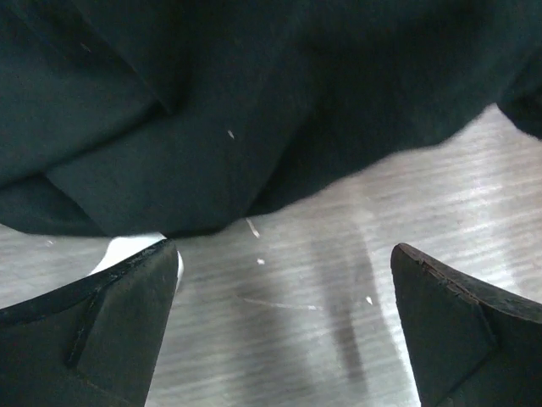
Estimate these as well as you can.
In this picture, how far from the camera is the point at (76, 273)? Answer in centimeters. The point at (76, 273) sits about 18.1 centimeters away.
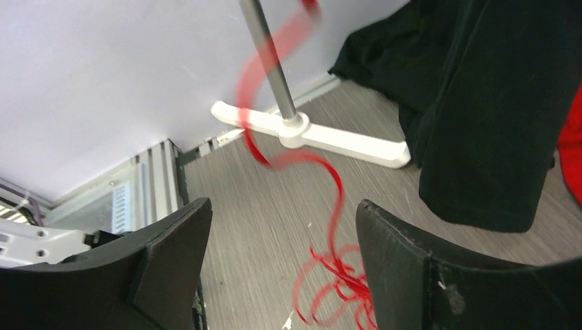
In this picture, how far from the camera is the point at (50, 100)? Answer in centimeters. The point at (50, 100) sits about 47.0 centimeters away.
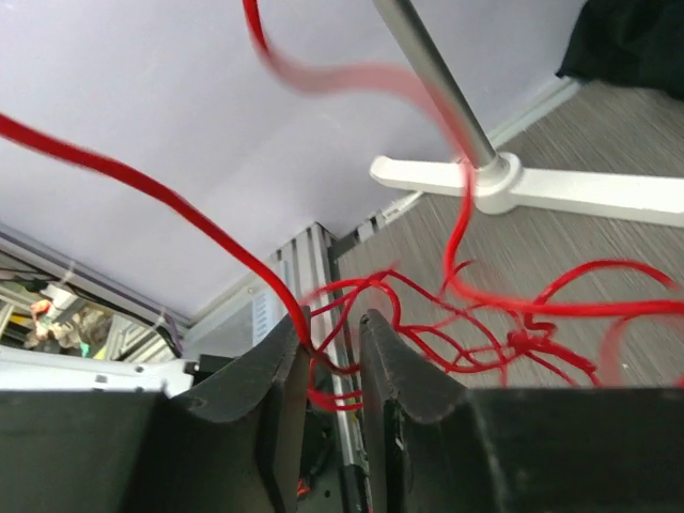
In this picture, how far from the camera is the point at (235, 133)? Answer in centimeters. The point at (235, 133) sits about 54.7 centimeters away.
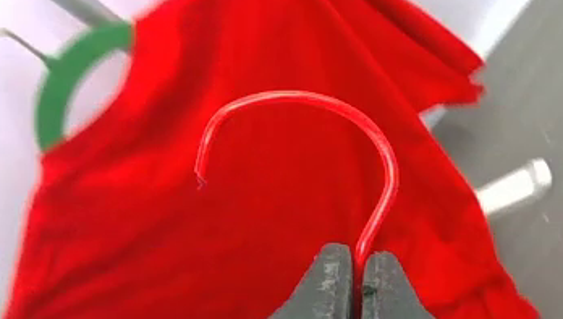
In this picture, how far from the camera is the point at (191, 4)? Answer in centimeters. The point at (191, 4) sits about 53.3 centimeters away.
